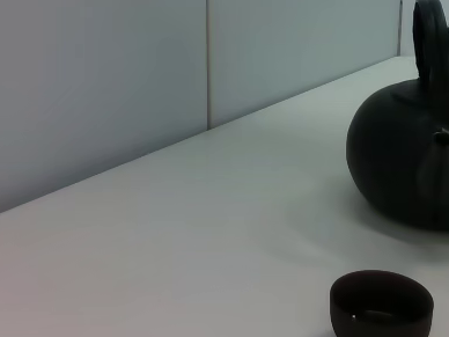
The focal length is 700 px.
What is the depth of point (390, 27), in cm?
97.0
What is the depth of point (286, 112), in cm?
74.8
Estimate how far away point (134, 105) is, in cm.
61.3
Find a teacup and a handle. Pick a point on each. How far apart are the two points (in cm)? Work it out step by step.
Teacup: pixel (382, 307), depth ≈ 37.8 cm
Handle: pixel (428, 41), depth ≈ 46.2 cm
Difference across the image ≈ 15.2 cm
Depth difference = 46.2 - 37.8 = 8.4 cm
Straight-line distance = √(difference across the image² + depth difference²) = √(15.2² + 8.4²) = 17.4 cm
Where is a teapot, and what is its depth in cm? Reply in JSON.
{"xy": [446, 155], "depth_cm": 44.4}
